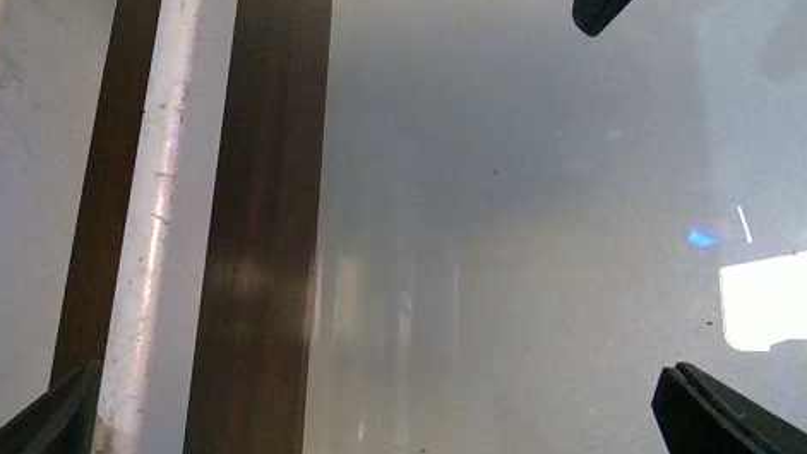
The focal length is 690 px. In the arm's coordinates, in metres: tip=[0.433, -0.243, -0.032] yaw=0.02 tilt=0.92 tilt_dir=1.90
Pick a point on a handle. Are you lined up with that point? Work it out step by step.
Handle: pixel (170, 256)
Where the gripper would land, going straight down: (490, 448)
Offset right in the picture ≈ -0.025 m
Offset up in the picture ≈ 0.016 m
Picture right, in the arm's axes = (cos(yaw), sin(yaw)) = (cos(0.02), sin(0.02)) = (1.000, 0.020)
Picture up, in the arm's axes = (-sin(yaw), cos(yaw)) = (-0.020, 1.000)
Move = offset right · picture right + offset up · picture up = -0.025 · (1.000, 0.020) + 0.016 · (-0.020, 1.000) = (-0.025, 0.015) m
New position = tip + move = (0.433, -0.243) + (-0.025, 0.015) = (0.408, -0.228) m
Length of the move = √((-0.025)² + 0.015²) = 0.029 m
Lined up (within 0.02 m)? 0.029 ≥ 0.02, so no
